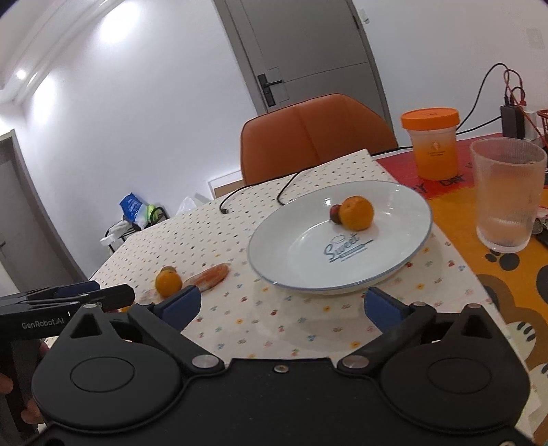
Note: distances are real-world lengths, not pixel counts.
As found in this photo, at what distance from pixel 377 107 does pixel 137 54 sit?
183.5 cm

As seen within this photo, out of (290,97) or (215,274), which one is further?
(290,97)

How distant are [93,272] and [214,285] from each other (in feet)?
9.68

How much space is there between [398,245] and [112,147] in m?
2.25

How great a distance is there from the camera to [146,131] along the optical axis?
1.69 meters

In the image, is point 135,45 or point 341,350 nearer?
point 341,350

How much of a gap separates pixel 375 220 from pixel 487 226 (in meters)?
0.14

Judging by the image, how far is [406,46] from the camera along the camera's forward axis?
3.041 feet

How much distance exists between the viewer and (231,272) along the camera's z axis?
32.9 centimetres

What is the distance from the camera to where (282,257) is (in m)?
0.30

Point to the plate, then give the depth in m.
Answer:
(302,251), 0.305 m

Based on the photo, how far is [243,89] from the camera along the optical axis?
1.55 m

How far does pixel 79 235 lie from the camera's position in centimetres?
215.8

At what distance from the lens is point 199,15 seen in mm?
1272

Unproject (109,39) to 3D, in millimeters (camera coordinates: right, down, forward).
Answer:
(-1399, -1516, 1286)

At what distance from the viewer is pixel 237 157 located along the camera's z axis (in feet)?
5.84

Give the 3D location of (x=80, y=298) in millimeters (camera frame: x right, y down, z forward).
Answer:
(-163, 58, 154)

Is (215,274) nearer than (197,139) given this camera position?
Yes

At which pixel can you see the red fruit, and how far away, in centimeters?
(336, 214), 32.2 centimeters
